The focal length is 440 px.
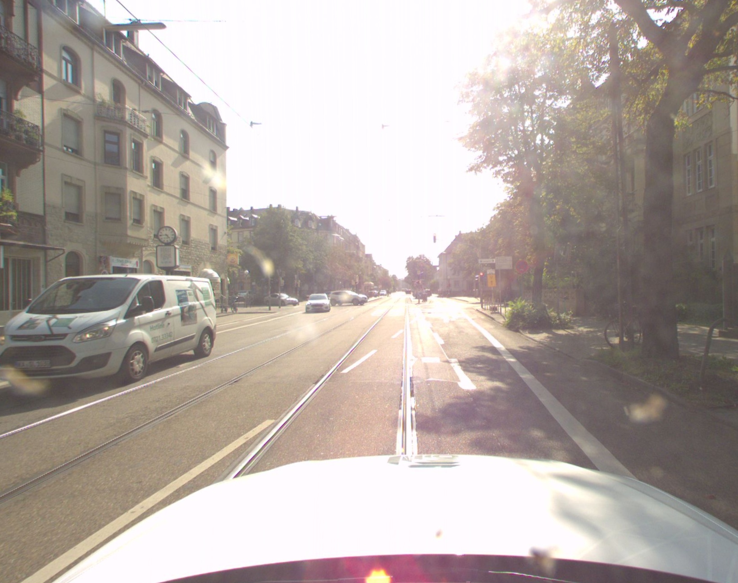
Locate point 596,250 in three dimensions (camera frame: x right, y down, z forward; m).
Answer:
(10.06, -1.76, 18.14)

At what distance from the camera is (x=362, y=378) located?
7716 millimetres

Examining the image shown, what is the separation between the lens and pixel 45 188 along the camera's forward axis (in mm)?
22731

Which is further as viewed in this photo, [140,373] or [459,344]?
[459,344]

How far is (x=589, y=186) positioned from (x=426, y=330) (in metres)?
8.95

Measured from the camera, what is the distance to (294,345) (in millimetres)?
12960

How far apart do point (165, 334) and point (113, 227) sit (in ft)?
67.0

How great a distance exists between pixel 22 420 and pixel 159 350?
297cm

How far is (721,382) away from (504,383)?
326 centimetres

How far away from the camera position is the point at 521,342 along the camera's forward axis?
42.5 ft

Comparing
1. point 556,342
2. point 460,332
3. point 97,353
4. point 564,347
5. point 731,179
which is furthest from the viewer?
point 731,179

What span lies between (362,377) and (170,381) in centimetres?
340

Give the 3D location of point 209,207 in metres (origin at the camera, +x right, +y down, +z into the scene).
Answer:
(-13.79, -7.33, 40.48)

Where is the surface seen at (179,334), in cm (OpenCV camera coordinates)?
(-392, 91, 978)

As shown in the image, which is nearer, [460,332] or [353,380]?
[353,380]

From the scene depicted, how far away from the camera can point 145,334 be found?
338 inches

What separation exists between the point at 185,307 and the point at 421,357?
17.5 feet

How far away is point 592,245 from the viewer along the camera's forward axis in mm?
21421

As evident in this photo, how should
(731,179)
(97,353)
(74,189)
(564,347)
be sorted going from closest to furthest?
(97,353) < (564,347) < (731,179) < (74,189)

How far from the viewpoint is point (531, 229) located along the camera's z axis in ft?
56.5

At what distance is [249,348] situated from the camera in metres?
12.5

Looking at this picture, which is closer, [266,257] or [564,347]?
[564,347]

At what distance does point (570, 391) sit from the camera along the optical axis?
6561 millimetres
